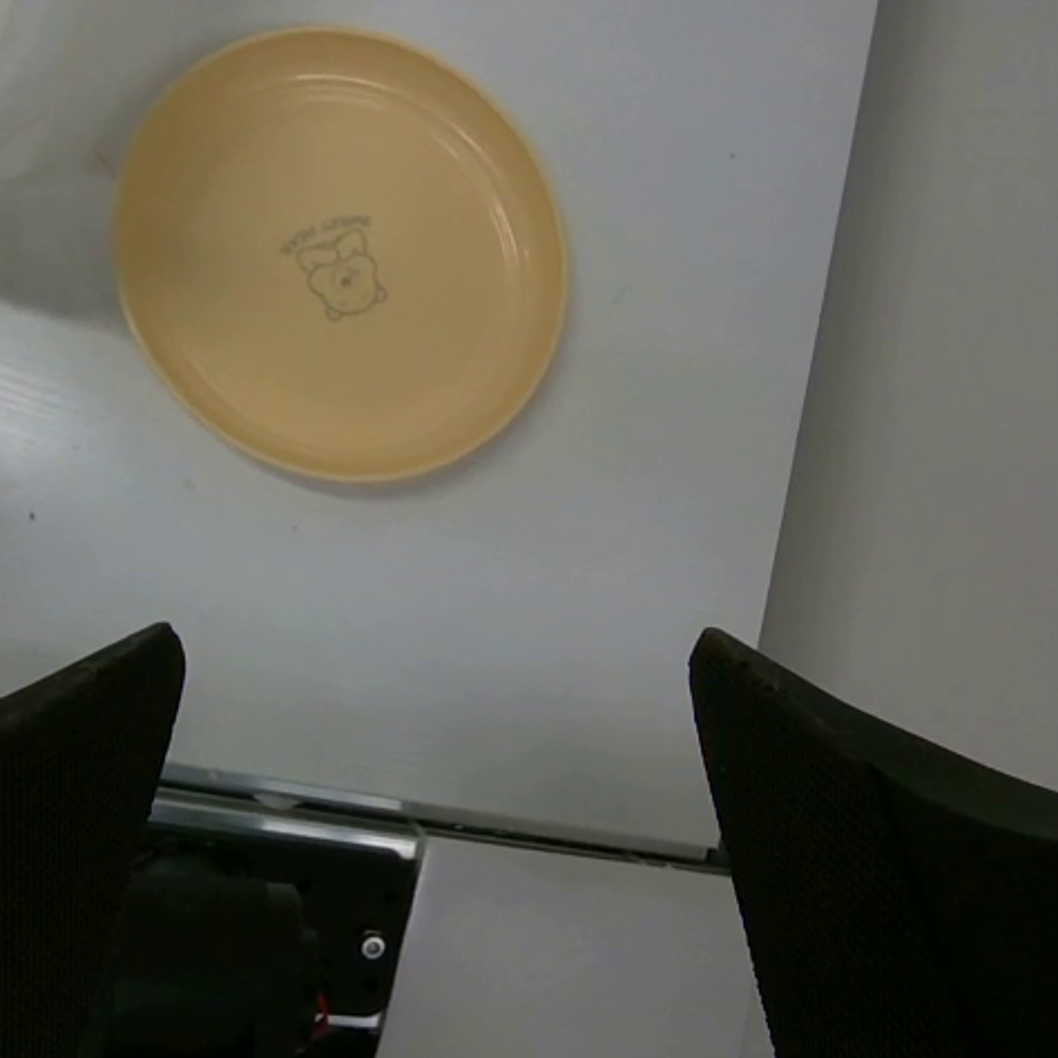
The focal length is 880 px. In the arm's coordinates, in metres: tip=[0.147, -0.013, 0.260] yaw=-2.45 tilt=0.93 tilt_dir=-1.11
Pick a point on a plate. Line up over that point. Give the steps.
Plate: pixel (342, 251)
Going straight down, the gripper lands at: (298, 584)
Error right in the image ≈ 0.019 m
Error up in the image ≈ 0.150 m
Image right, in the arm's axes = (cos(yaw), sin(yaw)) = (cos(-2.45), sin(-2.45)) = (-0.770, -0.638)
Image up, in the arm's axes = (-sin(yaw), cos(yaw)) = (0.638, -0.770)
Move = error right × image right + error up × image up = 0.019 × (-0.770, -0.638) + 0.150 × (0.638, -0.770) = (0.081, -0.128) m
Target = tip + move = (0.147, -0.013) + (0.081, -0.128) = (0.228, -0.141) m
Distance to move = √(0.081² + (-0.128)²) = 0.151 m
Lined up already (within 0.02 m)? 0.151 ≥ 0.02, so no
